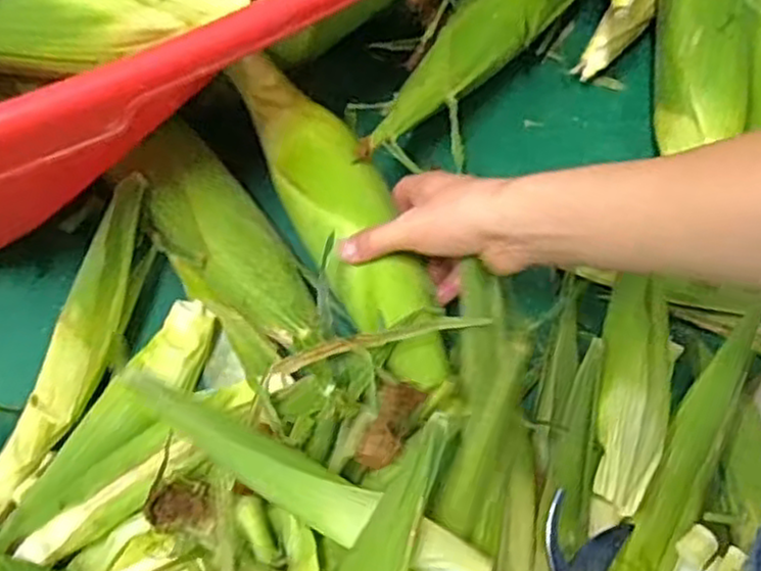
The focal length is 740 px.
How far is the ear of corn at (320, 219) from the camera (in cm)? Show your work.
Opposite edges: (261, 56), (432, 397)
Real size: about 26.5 cm
Apparent size = sqrt((432 - 261)^2 + (397 - 56)^2) = 381 px
Depth = focal length * real size / apparent size = 740 * 26.5 / 381 = 51.5 cm
